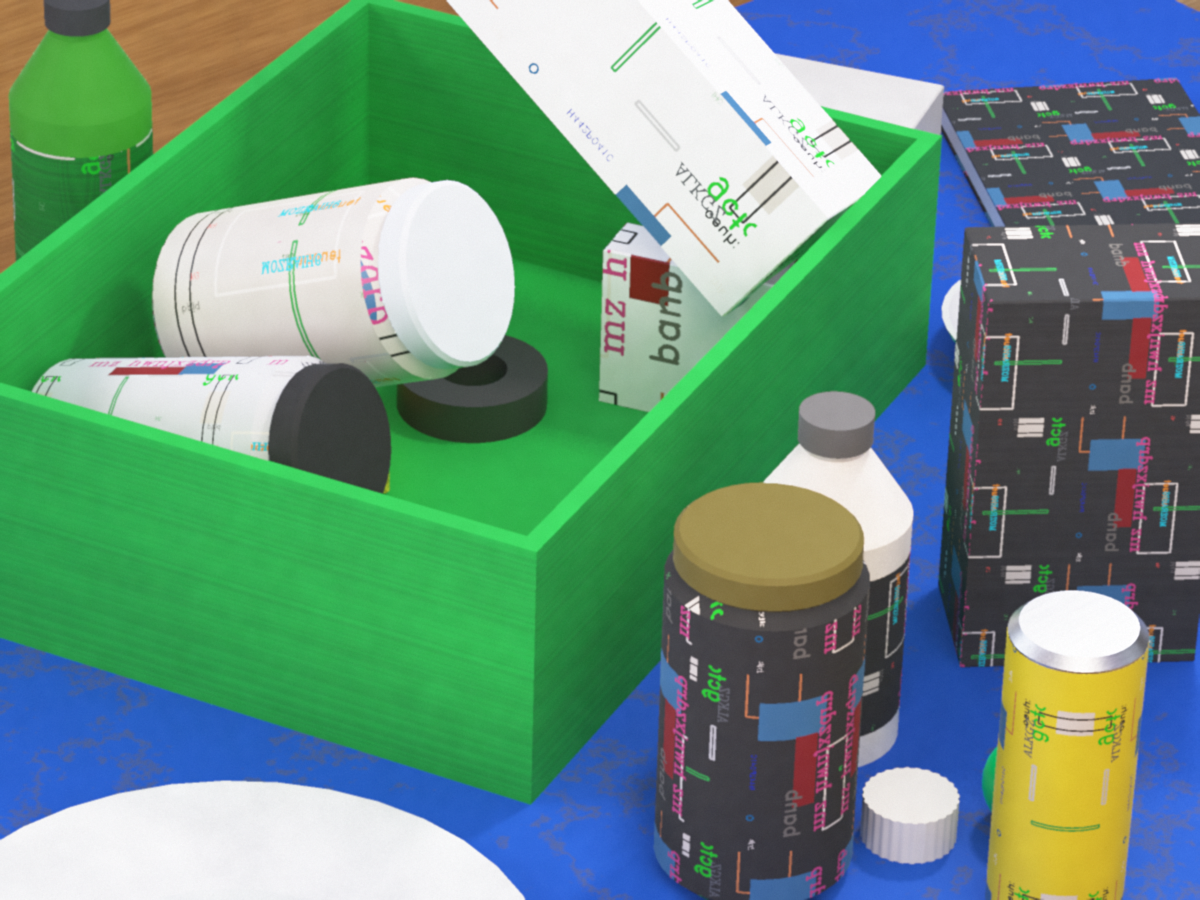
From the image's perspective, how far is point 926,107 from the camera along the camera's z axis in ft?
7.719

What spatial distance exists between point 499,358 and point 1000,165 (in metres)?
0.325

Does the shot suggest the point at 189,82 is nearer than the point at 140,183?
No

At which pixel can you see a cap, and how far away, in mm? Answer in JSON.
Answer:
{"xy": [909, 815], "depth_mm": 1864}

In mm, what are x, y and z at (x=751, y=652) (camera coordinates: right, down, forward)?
(57, 76, 1772)

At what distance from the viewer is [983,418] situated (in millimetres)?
1925

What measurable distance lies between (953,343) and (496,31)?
11.06 inches

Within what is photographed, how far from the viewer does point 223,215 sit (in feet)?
6.743

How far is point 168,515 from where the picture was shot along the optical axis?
1.914 meters

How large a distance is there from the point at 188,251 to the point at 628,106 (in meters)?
0.204

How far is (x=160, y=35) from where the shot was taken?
2505mm

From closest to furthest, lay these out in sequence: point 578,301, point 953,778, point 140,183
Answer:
point 953,778 < point 140,183 < point 578,301

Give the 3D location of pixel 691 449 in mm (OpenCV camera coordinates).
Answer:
(38, 0, 1958)

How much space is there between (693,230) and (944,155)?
0.333m

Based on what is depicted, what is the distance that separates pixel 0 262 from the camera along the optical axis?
2495 millimetres

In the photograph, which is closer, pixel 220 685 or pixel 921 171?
pixel 220 685

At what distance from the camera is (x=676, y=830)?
1.833 metres

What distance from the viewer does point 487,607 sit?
73.19 inches
